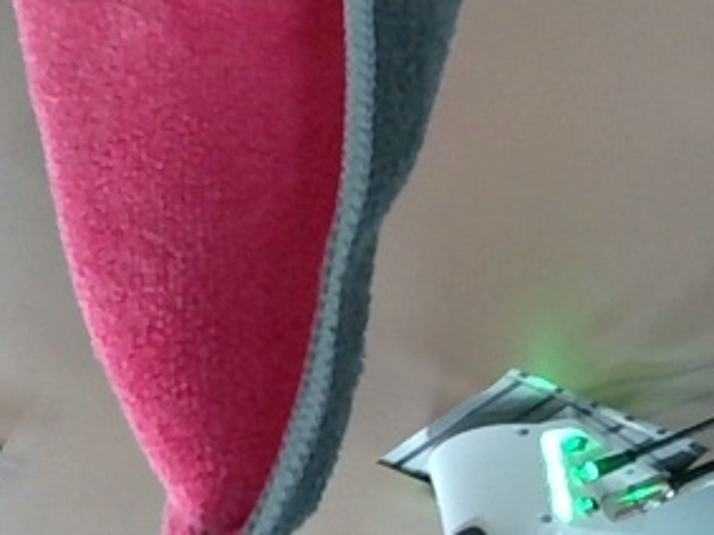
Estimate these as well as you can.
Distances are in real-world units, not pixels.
Now find how far the spot at pixel <215, 430> is from the spot at pixel <520, 405>.
72.2 centimetres

Given the spot at pixel <508, 112> and the spot at pixel <112, 405>, return the one closer to the camera.
the spot at pixel <508, 112>

I need to know which is nearer the camera, the spot at pixel <520, 405> or the spot at pixel <215, 430>.
the spot at pixel <215, 430>

Looking at this photo, what's the depth of the spot at pixel <261, 145>?
17.1 centimetres

Can you estimate how far the spot at pixel <508, 112> is from the spot at pixel <528, 346>?
24.8 centimetres

Determine the distance from the spot at pixel <261, 145> to the spot at pixel <112, 405>.
73.8 centimetres

